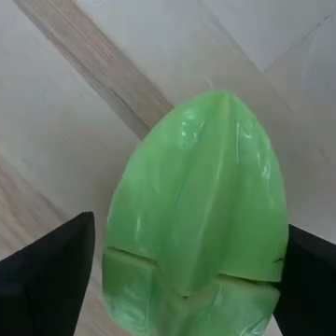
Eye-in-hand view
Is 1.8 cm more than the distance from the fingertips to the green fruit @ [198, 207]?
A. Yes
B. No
B
